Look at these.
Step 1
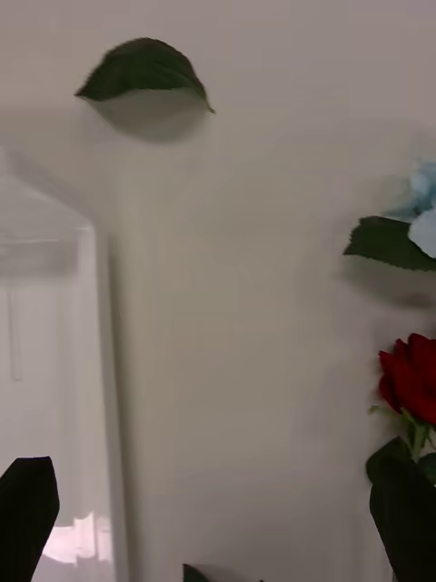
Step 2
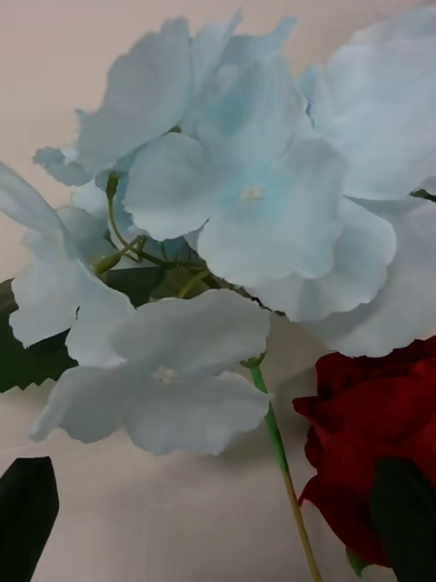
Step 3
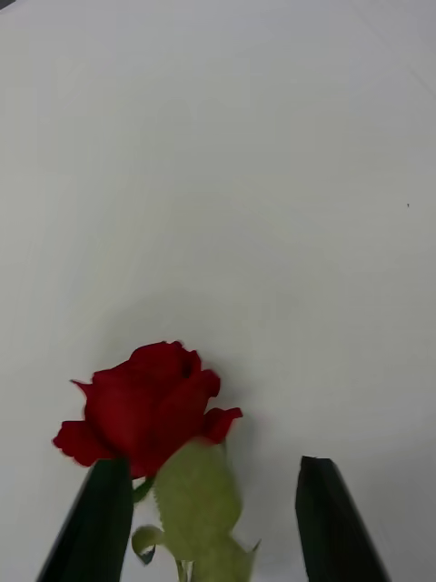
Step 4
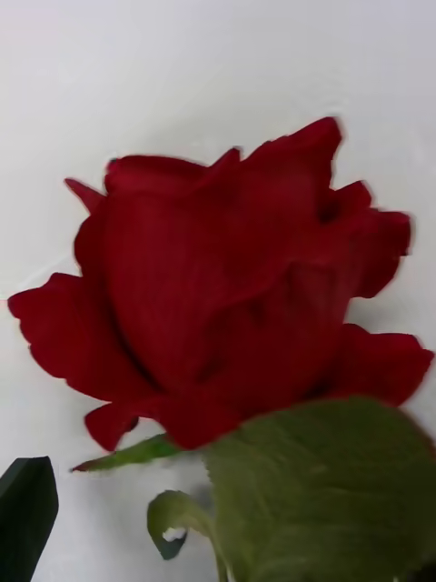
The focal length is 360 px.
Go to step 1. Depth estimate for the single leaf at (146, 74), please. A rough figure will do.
28 cm.
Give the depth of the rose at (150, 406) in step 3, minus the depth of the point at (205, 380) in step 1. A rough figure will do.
-12 cm.
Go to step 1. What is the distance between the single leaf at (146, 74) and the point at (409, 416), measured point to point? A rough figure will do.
35 cm.
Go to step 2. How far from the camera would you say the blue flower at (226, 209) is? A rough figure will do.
7 cm.
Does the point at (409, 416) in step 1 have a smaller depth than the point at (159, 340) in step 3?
No.
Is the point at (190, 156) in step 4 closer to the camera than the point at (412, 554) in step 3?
Yes.
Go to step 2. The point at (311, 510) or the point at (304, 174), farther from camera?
The point at (311, 510).
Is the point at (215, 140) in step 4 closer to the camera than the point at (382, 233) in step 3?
Yes.
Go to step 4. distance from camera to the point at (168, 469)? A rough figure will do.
12 cm.
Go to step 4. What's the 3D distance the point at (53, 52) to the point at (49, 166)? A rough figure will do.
4 cm.
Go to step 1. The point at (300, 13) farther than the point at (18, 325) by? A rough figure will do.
4 cm.
